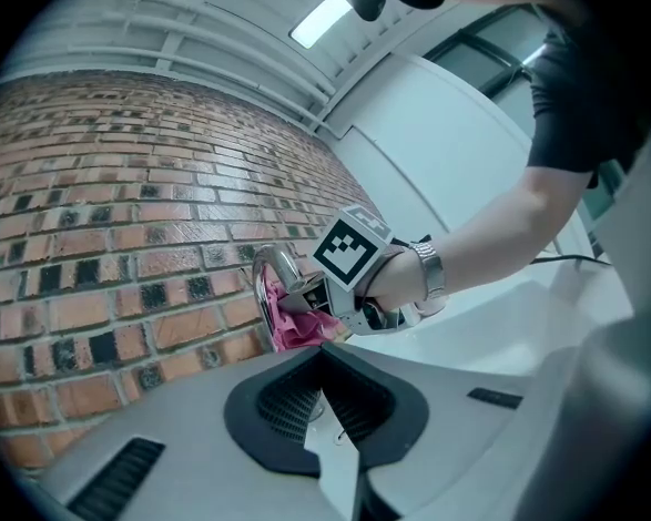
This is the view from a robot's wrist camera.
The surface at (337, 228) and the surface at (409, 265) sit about 89 millimetres from each other.
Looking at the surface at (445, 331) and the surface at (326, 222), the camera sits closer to the surface at (445, 331).
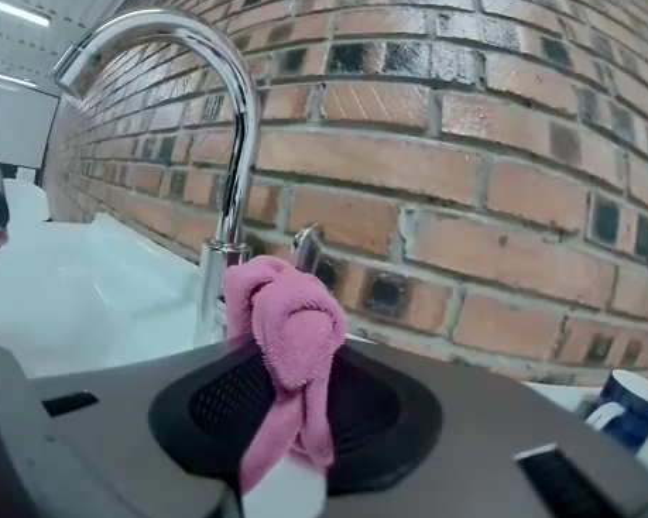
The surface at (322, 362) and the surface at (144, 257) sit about 352 millimetres from each other.
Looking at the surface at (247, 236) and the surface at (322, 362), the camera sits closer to the surface at (322, 362).
